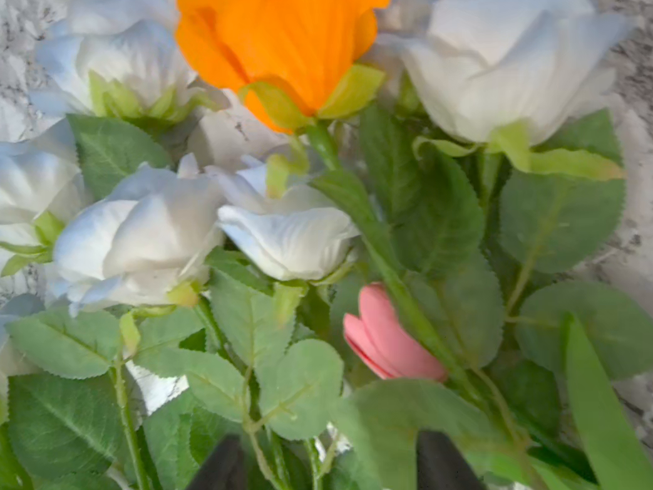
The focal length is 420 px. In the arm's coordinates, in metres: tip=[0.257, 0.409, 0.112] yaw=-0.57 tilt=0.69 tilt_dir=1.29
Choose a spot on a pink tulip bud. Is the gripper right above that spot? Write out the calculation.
Pink tulip bud: at (390, 351)
Where the gripper would land: (348, 425)
Offset right in the image ≈ 0.011 m
Offset up in the image ≈ 0.018 m
Image right, in the arm's axes = (cos(yaw), sin(yaw)) = (cos(-0.57), sin(-0.57)) = (0.842, -0.540)
Image up, in the arm's axes = (-sin(yaw), cos(yaw)) = (0.540, 0.842)
Move = offset right * image right + offset up * image up = 0.011 * (0.842, -0.540) + 0.018 * (0.540, 0.842) = (0.019, 0.009) m
Goal = tip + move = (0.257, 0.409) + (0.019, 0.009) = (0.276, 0.418) m
Length of the move = sqrt(0.019^2 + 0.009^2) = 0.021 m
Lined up (within 0.02 m)? 0.021 >= 0.02, so no
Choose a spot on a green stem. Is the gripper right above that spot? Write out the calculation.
Green stem: at (119, 380)
Where the gripper would land: (348, 425)
Offset right in the image ≈ -0.125 m
Offset up in the image ≈ 0.000 m
Image right, in the arm's axes = (cos(yaw), sin(yaw)) = (cos(-0.57), sin(-0.57)) = (0.842, -0.540)
Image up, in the arm's axes = (-sin(yaw), cos(yaw)) = (0.540, 0.842)
Move = offset right * image right + offset up * image up = -0.125 * (0.842, -0.540) + 0.000 * (0.540, 0.842) = (-0.105, 0.068) m
Goal = tip + move = (0.257, 0.409) + (-0.105, 0.068) = (0.152, 0.477) m
Length of the move = sqrt((-0.105)^2 + 0.068^2) = 0.125 m
Lined up (within 0.02 m)? 0.125 >= 0.02, so no
